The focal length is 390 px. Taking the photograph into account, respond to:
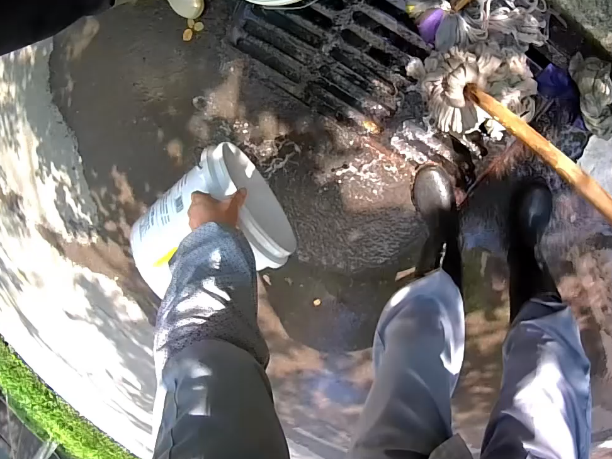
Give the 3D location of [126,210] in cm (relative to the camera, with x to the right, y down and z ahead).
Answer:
(-75.1, -6.5, 148.0)

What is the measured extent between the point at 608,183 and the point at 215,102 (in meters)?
1.090

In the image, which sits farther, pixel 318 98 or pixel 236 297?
pixel 318 98

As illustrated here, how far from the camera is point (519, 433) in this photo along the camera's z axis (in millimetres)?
469

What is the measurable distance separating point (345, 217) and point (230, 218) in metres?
0.566

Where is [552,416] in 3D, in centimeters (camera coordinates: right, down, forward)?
(36.0, 30.5, 46.3)

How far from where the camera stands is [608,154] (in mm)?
708

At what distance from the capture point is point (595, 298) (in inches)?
37.79

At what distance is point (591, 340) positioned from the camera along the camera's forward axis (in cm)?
106.5

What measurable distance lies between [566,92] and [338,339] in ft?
3.660

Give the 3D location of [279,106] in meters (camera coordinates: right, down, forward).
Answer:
(-0.078, -0.315, 0.978)

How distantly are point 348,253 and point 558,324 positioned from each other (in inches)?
26.50

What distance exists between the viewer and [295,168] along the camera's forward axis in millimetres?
1063

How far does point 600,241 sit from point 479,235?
37.8 cm

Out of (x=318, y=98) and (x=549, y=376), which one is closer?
(x=549, y=376)

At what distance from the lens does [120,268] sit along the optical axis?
1.753m

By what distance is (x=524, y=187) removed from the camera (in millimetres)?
831

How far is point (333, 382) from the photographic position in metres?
1.614

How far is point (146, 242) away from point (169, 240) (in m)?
0.071

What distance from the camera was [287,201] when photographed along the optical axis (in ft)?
3.717
